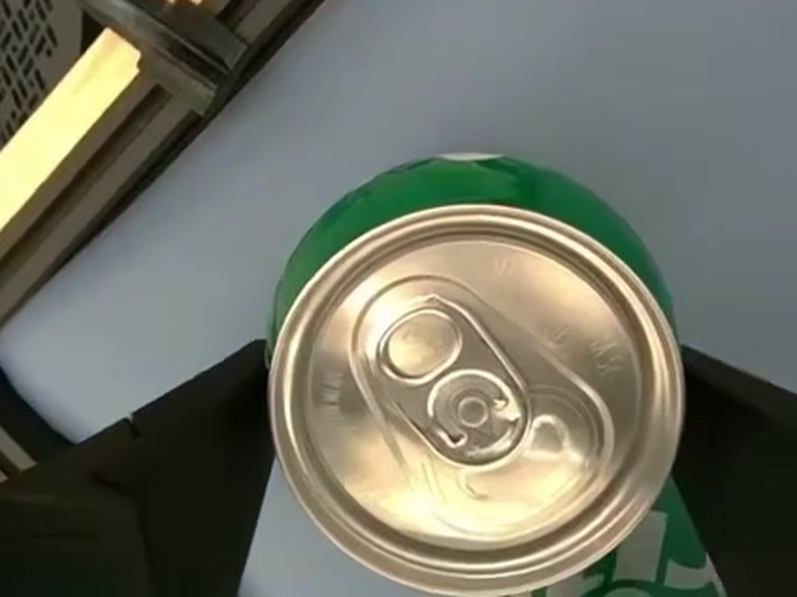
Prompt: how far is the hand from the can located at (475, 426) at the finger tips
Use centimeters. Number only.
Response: 2.5

